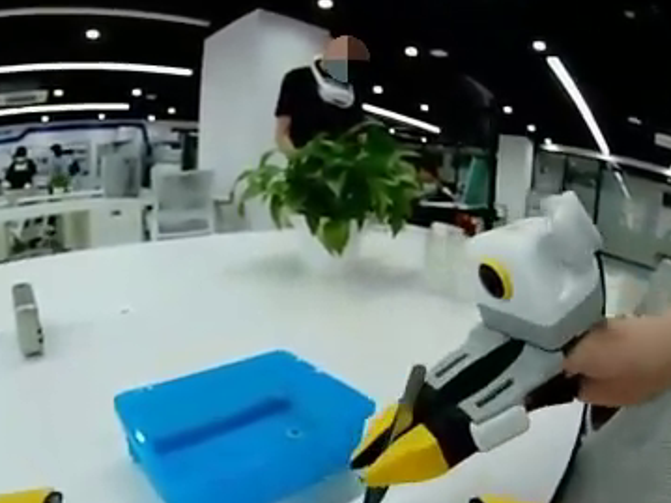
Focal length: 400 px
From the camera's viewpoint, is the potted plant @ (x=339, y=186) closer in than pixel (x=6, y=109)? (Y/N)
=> Y
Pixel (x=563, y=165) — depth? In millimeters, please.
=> About 4888 millimeters
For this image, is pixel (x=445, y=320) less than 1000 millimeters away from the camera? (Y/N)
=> Y
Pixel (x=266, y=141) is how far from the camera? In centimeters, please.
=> About 315.1 centimeters
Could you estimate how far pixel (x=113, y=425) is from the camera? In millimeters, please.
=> About 282 millimeters
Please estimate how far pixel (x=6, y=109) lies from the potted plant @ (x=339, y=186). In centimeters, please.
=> About 570.2 centimeters
